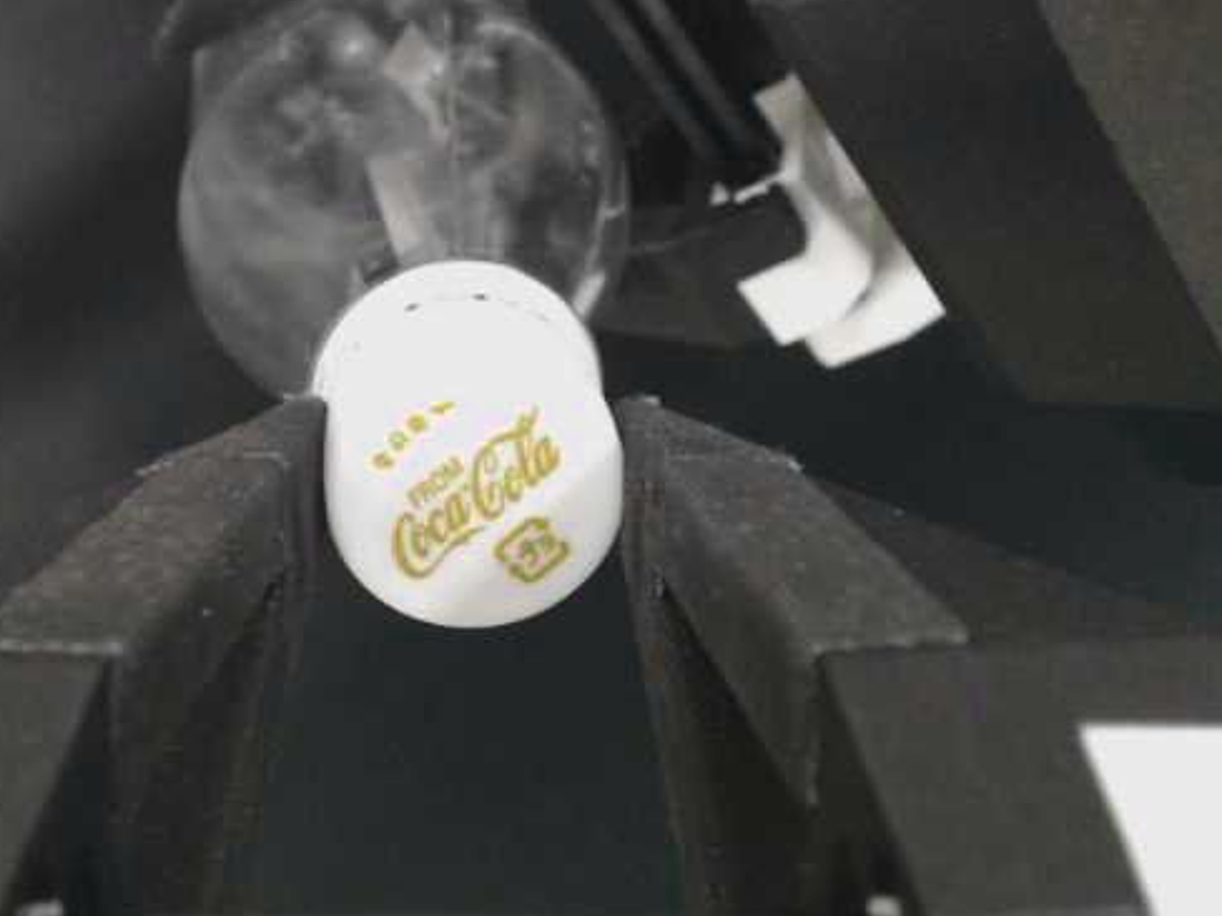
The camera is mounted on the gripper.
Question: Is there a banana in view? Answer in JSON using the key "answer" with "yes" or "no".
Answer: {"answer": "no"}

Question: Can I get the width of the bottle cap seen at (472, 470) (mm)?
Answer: Around 27 millimetres.

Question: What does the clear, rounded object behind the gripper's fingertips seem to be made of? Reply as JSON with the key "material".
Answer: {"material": "clear plastic"}

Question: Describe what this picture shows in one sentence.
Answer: A dark two-fingered gripper is positioned around the white, gold-printed cap of a clear bottle, with a white bracket-like piece nearby on a dark background.

